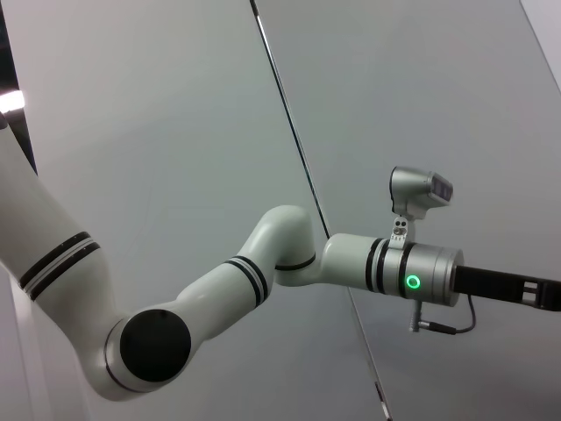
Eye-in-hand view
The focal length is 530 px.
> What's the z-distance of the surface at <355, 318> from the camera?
66.7 centimeters.
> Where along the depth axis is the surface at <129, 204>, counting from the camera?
72.1 centimeters.
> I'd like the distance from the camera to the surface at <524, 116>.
74.6 centimeters.
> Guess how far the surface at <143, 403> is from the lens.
65.6 centimeters.
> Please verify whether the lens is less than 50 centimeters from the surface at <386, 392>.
No.
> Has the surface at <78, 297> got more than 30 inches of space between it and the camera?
No.
